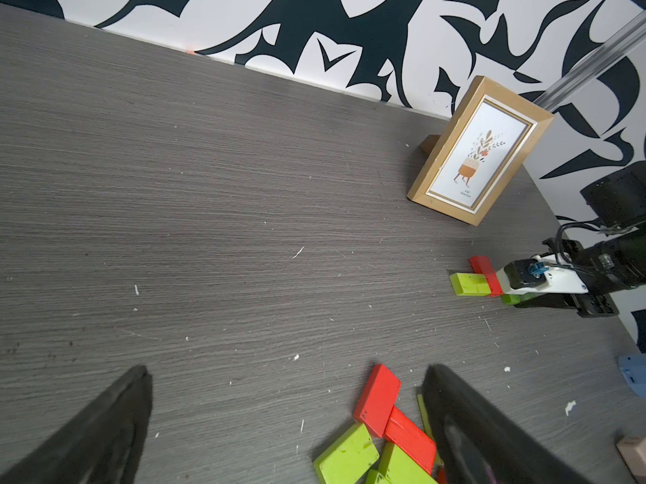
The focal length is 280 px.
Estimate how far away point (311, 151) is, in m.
0.471
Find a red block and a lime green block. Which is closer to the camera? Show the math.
Red block: pixel (372, 411), depth ~ 29.2 cm
Lime green block: pixel (341, 464), depth ~ 26.0 cm
Depths: 26.0 < 29.2
Closer to the camera: lime green block
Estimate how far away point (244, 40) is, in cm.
51.1
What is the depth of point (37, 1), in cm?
41.6
